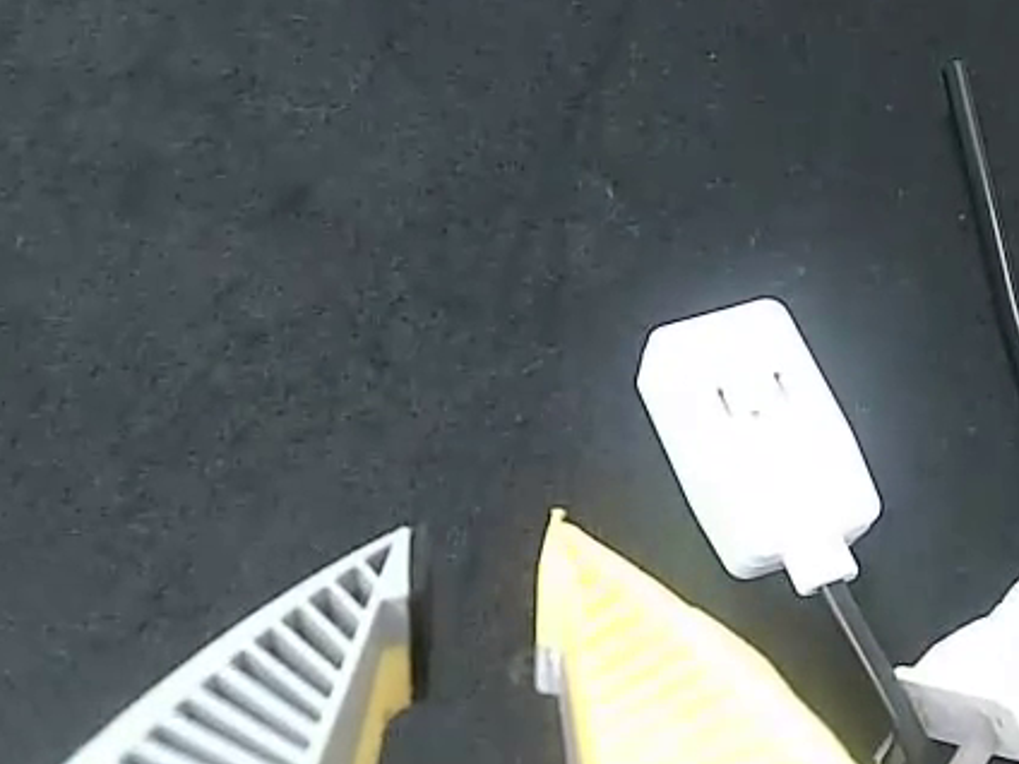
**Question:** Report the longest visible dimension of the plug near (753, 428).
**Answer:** roughly 55 mm

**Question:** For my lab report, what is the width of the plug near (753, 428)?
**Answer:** roughly 33 mm

